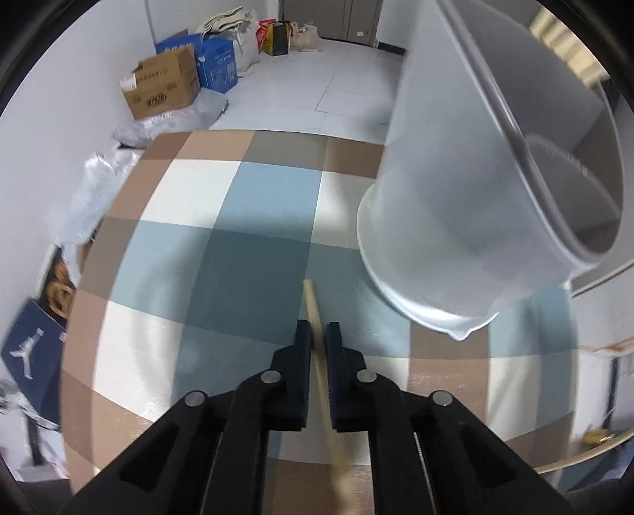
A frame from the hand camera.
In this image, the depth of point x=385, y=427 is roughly 0.053 meters.
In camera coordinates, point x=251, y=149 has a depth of 0.168 meters.
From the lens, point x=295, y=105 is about 0.839 meters away.
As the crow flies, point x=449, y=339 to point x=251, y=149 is 0.190 meters.
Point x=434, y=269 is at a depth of 0.096 meters.
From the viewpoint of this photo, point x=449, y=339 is 0.122 meters away.
